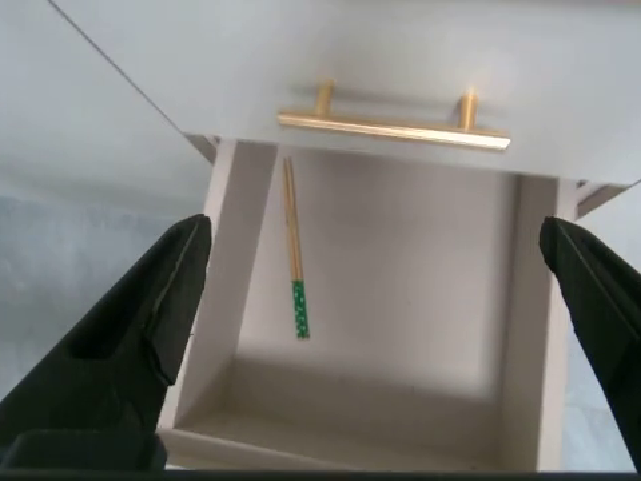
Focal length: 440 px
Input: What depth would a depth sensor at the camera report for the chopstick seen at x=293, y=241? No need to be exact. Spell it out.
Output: five hundred sixty-one millimetres
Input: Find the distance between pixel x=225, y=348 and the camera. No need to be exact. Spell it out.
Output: five hundred twenty millimetres
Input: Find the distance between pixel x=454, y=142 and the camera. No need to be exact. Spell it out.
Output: two hundred fifty-nine millimetres
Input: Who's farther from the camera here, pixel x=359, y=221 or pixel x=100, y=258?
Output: pixel x=100, y=258
